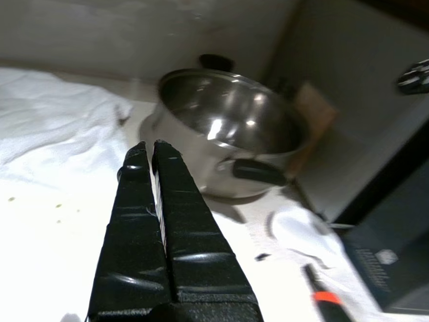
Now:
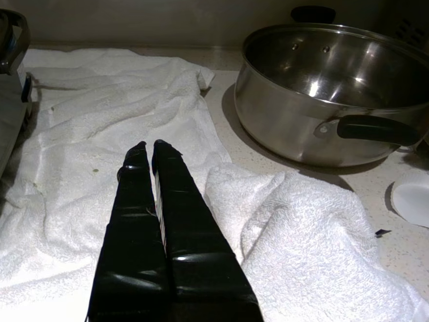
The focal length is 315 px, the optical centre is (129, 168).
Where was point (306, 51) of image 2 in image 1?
[211, 94]
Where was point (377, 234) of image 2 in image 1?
[261, 257]
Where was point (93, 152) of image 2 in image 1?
[10, 179]
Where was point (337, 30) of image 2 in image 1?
[235, 79]
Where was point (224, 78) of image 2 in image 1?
[141, 109]
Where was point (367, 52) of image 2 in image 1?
[257, 100]
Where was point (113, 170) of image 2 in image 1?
[32, 197]
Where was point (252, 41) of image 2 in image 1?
[166, 81]
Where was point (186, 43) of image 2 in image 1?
[108, 73]
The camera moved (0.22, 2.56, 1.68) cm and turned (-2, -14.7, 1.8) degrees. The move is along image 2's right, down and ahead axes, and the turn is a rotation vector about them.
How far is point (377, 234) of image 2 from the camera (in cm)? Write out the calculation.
Same point in image 1: (261, 257)
Lens distortion: small
With the camera's turn undone = (261, 257) rotated by (2, 14.7, -1.8) degrees = (371, 252)
Parallax in y = 252 - 234 = 18 px
Pixels from centre = 252 - 168 = 84 px
Depth = (focal length * move down - pixels from centre * move ahead) / parallax = (315 * 2.56 - 84 * 1.68) / 18 = (806.4 - 141.12) / 18 = 665.28 / 18 = 37.0 cm
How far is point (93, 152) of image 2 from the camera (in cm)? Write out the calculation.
Same point in image 1: (10, 179)
Lens distortion: small
With the camera's turn undone = (10, 179) rotated by (2, 14.7, -1.8) degrees = (96, 170)
Parallax in y = 170 - 152 = 18 px
Pixels from centre = 170 - 168 = 2 px
Depth = (focal length * move down - pixels from centre * move ahead) / parallax = (315 * 2.56 - 2 * 1.68) / 18 = (806.4 - 3.36) / 18 = 803.04 / 18 = 44.6 cm
